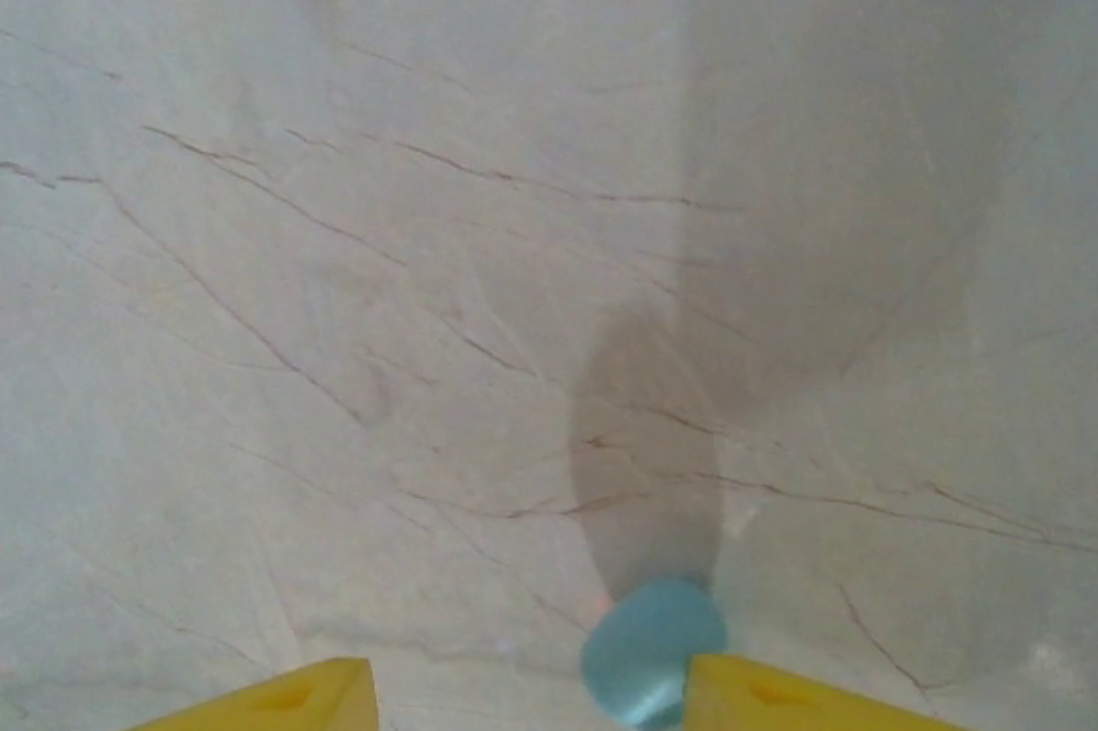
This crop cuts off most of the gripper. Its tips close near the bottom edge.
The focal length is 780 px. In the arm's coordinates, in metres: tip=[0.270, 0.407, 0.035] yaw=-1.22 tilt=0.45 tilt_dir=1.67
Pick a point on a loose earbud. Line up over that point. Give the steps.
Loose earbud: pixel (653, 653)
Spot straight below the gripper: (591, 600)
Gap right in the image: about 0.011 m
Gap up in the image: about -0.001 m
Image right, in the arm's axes = (cos(yaw), sin(yaw)) = (cos(-1.22), sin(-1.22)) = (0.344, -0.939)
Image up, in the arm's axes = (-sin(yaw), cos(yaw)) = (0.939, 0.344)
Move = gap right * image right + gap up * image up = 0.011 * (0.344, -0.939) + (-0.001) * (0.939, 0.344) = (0.003, -0.011) m
Target = tip + move = (0.270, 0.407) + (0.003, -0.011) = (0.273, 0.396) m
Distance to move = sqrt(0.003^2 + (-0.011)^2) = 0.011 m
Lined up before the move (within 0.02 m)? 0.011 < 0.02, so yes
